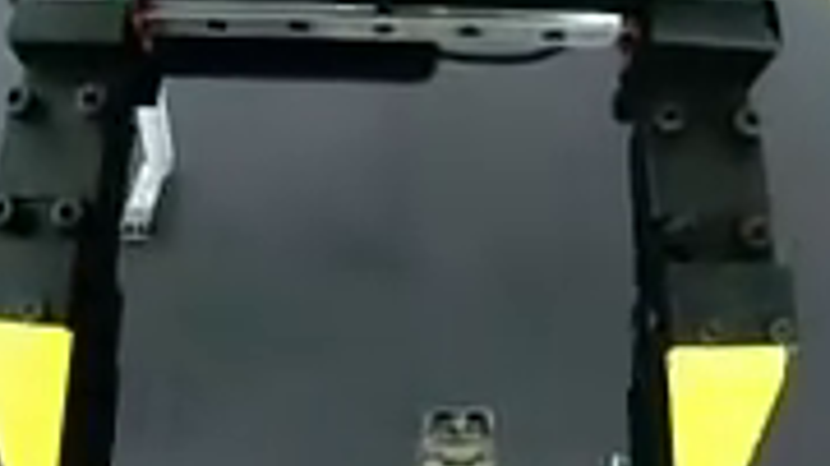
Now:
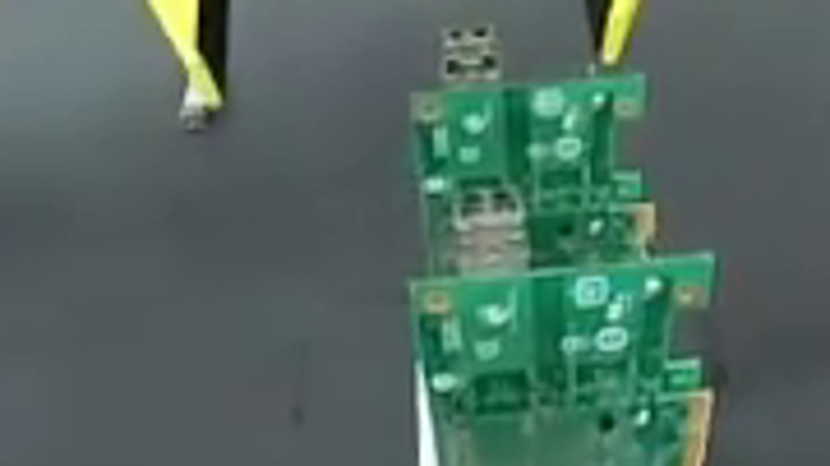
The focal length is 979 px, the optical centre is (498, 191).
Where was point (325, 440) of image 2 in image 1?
out of view
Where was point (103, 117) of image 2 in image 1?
hidden
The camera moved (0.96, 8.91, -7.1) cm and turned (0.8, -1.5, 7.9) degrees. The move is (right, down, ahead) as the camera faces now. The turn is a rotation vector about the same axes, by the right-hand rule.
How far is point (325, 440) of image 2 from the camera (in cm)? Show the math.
In image 1: out of view, so can't triangulate
Estimated depth ≈ 35.2 cm
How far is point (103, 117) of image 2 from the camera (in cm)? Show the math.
In image 1: hidden, so can't triangulate
Estimated depth ≈ 54.9 cm
